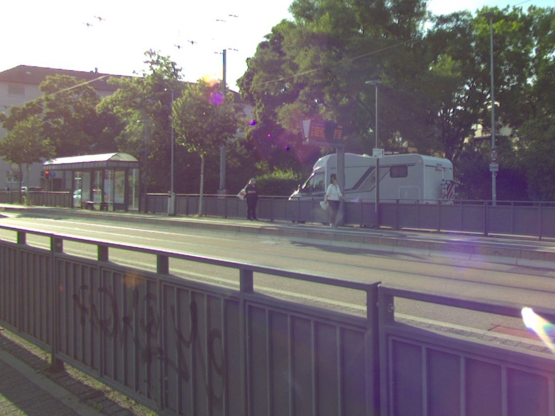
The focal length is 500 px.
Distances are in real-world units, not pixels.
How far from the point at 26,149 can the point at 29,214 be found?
8.33 metres

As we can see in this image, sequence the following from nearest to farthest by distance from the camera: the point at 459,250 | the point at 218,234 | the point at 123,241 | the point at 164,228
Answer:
the point at 459,250 < the point at 123,241 < the point at 218,234 < the point at 164,228

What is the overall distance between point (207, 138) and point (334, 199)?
7068 mm

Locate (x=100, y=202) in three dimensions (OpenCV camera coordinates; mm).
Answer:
(-9994, -363, 29753)

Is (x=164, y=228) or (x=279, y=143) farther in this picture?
(x=279, y=143)

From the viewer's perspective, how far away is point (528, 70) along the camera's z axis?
108 ft

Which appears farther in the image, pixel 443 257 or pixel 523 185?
pixel 523 185

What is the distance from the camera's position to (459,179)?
1679cm

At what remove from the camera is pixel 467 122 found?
4143 centimetres

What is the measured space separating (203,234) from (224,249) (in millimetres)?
4384

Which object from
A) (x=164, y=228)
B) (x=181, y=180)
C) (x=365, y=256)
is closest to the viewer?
(x=365, y=256)

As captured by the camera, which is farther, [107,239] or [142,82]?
[142,82]

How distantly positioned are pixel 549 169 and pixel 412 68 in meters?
7.98

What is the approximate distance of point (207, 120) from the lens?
68.7 feet

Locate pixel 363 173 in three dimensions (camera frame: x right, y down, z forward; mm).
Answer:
(3141, -1230, 18167)

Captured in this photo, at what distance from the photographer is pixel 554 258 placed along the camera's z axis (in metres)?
9.50

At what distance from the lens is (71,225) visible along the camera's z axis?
22.8m

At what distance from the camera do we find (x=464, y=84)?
3446 centimetres

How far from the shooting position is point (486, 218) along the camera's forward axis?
1329cm

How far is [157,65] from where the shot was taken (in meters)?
39.2

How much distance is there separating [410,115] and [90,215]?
1682 centimetres

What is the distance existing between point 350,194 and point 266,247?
596 cm

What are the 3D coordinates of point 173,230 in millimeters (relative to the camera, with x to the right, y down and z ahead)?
(-3756, 792, 19035)
